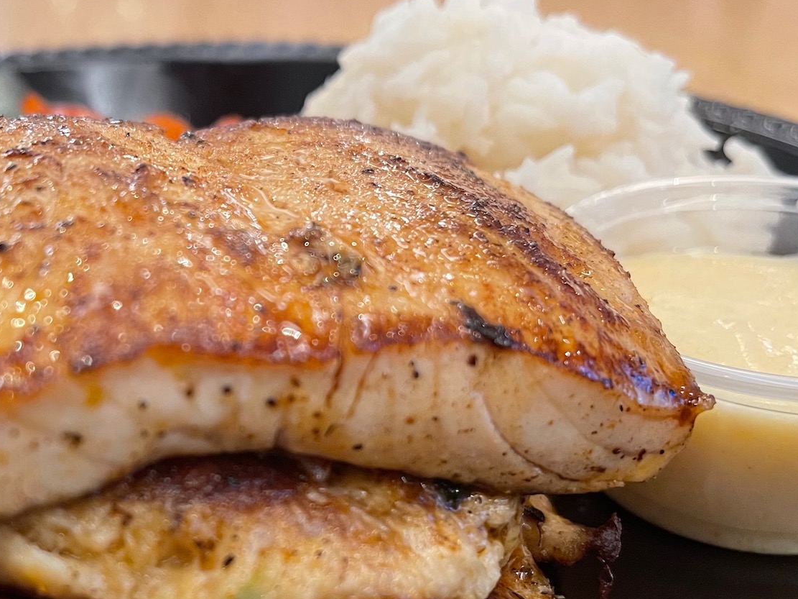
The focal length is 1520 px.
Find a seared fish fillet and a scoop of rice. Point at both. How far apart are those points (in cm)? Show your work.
Seared fish fillet: at (151, 326), depth ≈ 16.8 cm
Scoop of rice: at (523, 95), depth ≈ 30.5 cm
Difference in the image plane ≈ 9.0 cm
Depth difference = 30.5 − 16.8 = 13.7 cm
Straight-line distance = √(difference in the image plane² + depth difference²) = √(9.0² + 13.7²) = 16.4 cm
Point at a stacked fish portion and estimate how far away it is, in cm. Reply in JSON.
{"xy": [163, 456], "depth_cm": 17.9}
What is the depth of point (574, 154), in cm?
30.9
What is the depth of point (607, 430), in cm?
19.1
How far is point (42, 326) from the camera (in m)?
0.169
